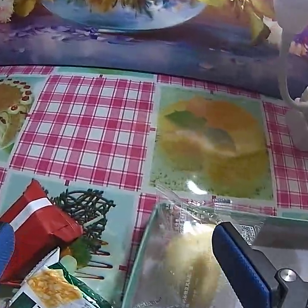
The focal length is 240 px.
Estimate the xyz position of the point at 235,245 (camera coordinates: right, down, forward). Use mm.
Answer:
(34, 36, 90)

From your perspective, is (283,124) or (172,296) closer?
(172,296)

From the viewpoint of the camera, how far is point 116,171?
8.07 inches

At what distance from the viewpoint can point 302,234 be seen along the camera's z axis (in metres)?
0.17

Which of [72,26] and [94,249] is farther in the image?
[72,26]

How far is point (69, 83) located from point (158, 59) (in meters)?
0.10

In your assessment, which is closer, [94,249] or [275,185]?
[94,249]

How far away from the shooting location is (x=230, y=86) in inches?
10.37

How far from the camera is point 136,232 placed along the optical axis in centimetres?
18.2

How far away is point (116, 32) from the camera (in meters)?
0.23

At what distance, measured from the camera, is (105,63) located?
0.26m

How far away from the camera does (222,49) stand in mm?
233

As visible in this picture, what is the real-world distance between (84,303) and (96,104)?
0.18 m

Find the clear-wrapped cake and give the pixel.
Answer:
[186,263]

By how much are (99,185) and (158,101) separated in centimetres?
10.6

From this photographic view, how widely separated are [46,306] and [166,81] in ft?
0.79

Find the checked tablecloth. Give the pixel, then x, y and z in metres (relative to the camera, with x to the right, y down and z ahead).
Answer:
(97, 120), at (-0.054, -0.032, 0.229)

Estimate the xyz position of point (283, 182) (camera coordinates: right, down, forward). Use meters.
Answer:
(0.126, 0.026, 0.210)

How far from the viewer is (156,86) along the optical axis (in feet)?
0.84
